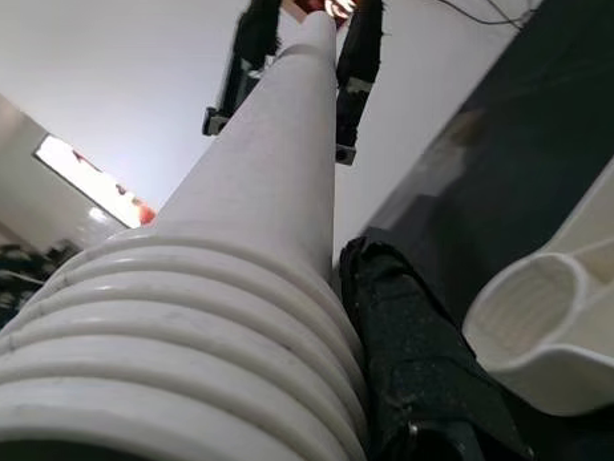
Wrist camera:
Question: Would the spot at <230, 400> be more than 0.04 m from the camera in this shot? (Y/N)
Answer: Y

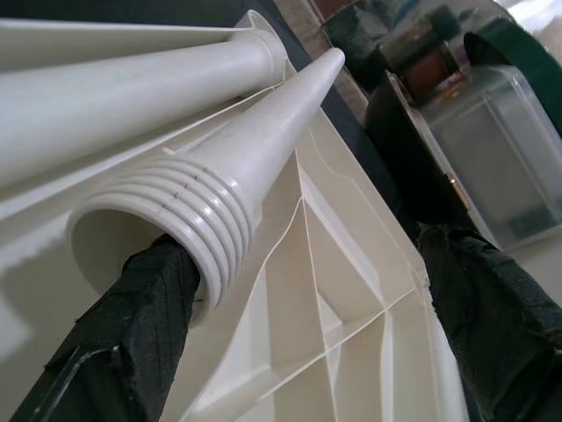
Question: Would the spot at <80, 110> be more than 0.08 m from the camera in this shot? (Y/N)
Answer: Y

